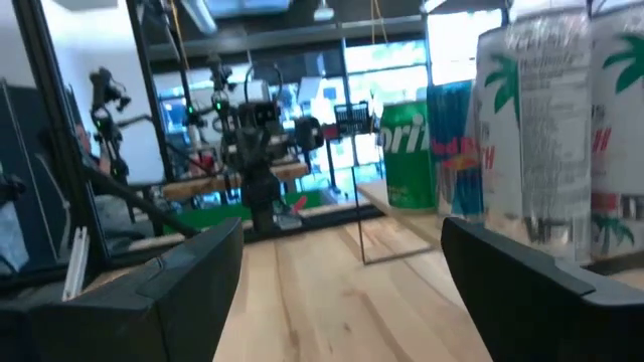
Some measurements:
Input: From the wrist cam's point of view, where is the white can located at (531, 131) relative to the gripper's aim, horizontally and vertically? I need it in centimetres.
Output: right by 10.3, up by 1.9
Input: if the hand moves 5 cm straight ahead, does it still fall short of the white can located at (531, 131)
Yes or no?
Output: Yes
